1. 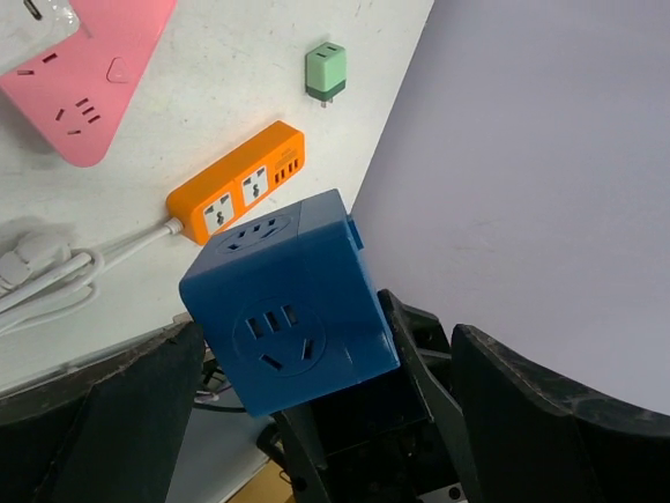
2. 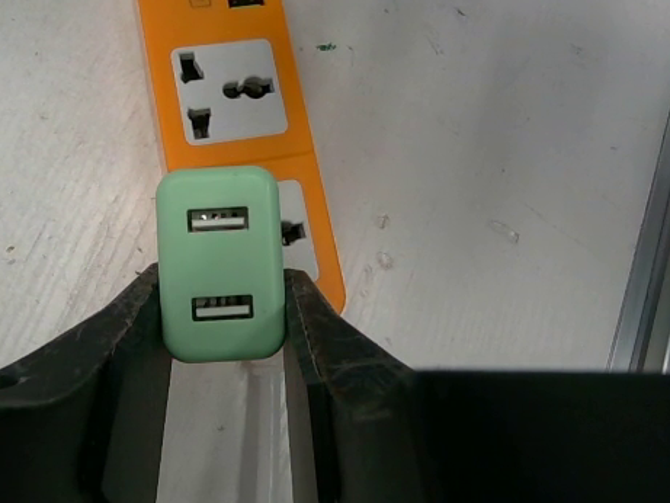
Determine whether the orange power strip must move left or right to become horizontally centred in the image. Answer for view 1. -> right
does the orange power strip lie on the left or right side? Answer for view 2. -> left
